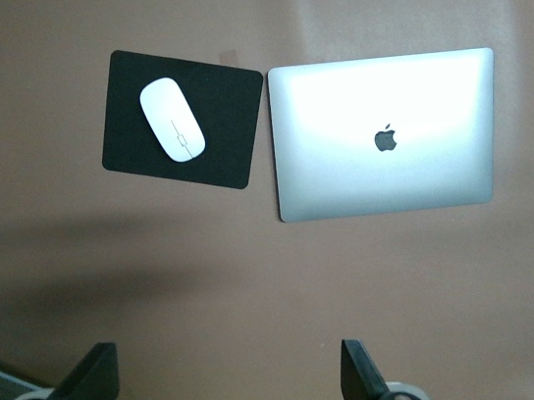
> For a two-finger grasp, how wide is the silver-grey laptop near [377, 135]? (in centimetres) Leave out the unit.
21.0
